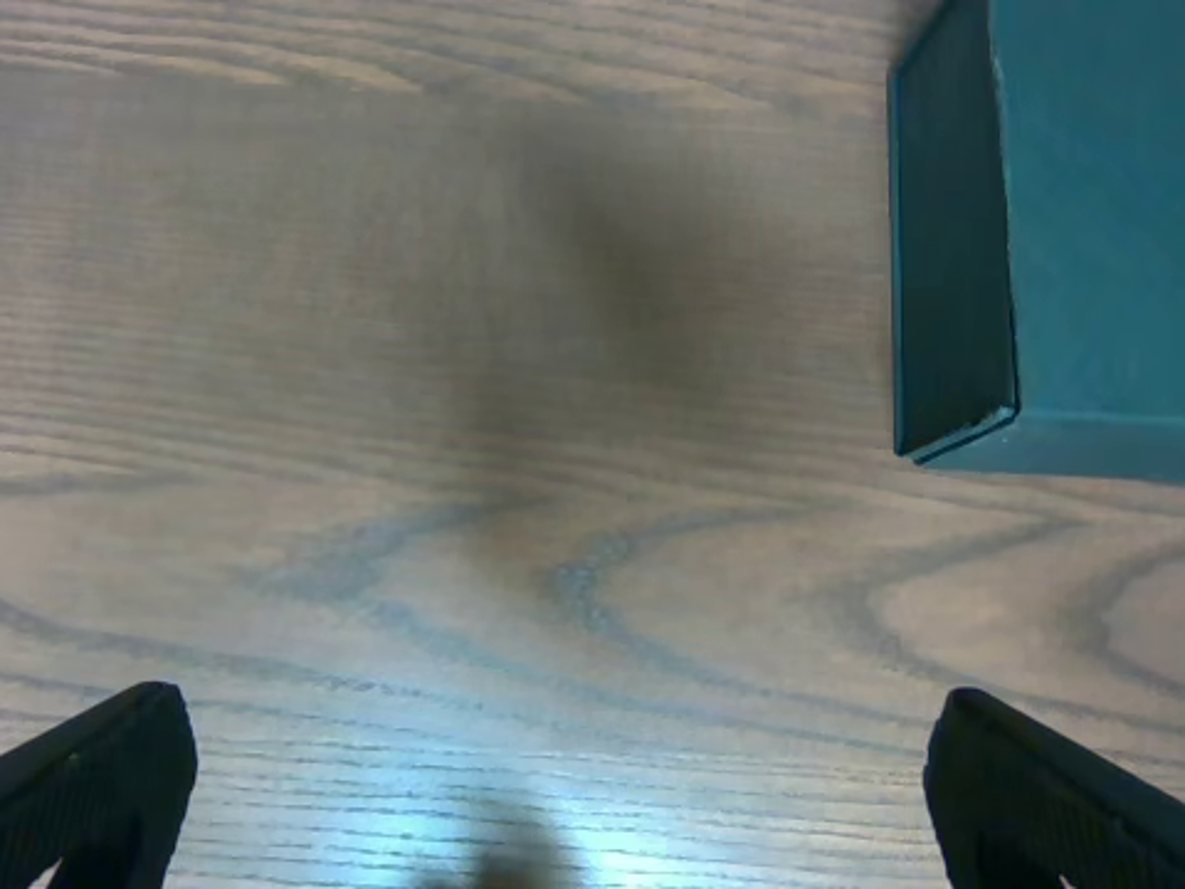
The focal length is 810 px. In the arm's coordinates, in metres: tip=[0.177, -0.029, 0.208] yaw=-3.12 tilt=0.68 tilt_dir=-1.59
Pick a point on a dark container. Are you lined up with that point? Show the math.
Dark container: at (1117, 124)
Going straight down, the gripper lands at: (528, 659)
Offset right in the picture ≈ 0.196 m
Offset up in the picture ≈ 0.181 m
Picture right, in the arm's axes = (cos(yaw), sin(yaw)) = (cos(-3.12), sin(-3.12)) = (-1.000, -0.022)
Picture up, in the arm's axes = (-sin(yaw), cos(yaw)) = (0.022, -1.000)
Move = offset right × picture right + offset up × picture up = 0.196 × (-1.000, -0.022) + 0.181 × (0.022, -1.000) = (-0.192, -0.185) m
New position = tip + move = (0.177, -0.029) + (-0.192, -0.185) = (-0.015, -0.214) m
Length of the move = √((-0.192)² + (-0.185)²) = 0.267 m
Lined up (within 0.02 m)? 0.267 ≥ 0.02, so no
